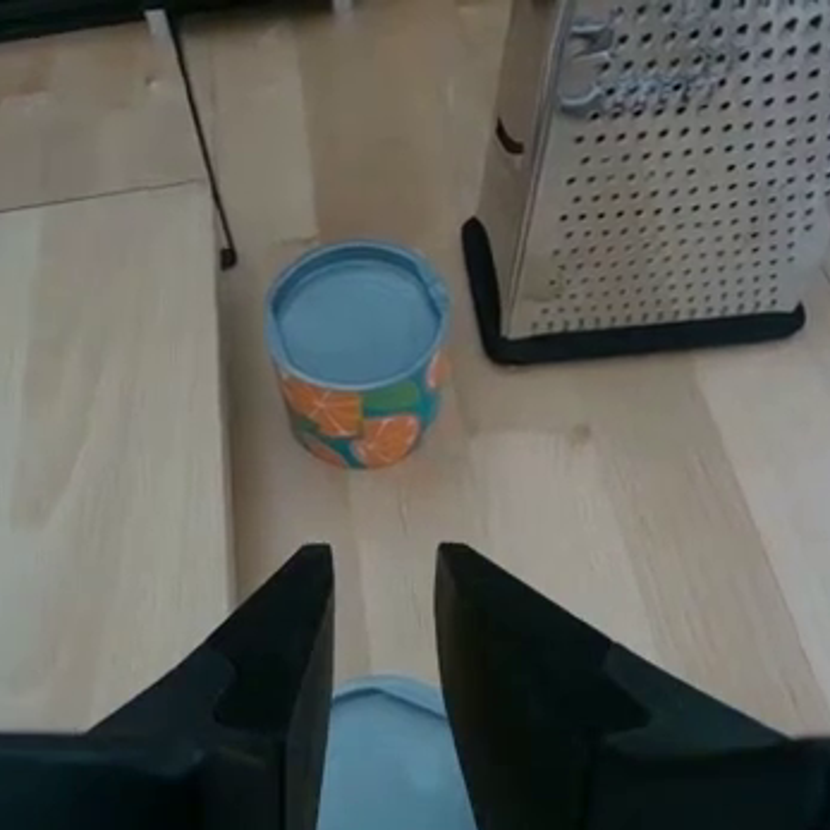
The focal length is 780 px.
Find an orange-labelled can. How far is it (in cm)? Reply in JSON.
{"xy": [357, 359], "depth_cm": 26.4}
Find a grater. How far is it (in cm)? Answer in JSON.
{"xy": [685, 166], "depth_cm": 24.4}
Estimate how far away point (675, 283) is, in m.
0.29
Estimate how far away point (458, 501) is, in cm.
28.9
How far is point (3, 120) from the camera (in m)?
0.43
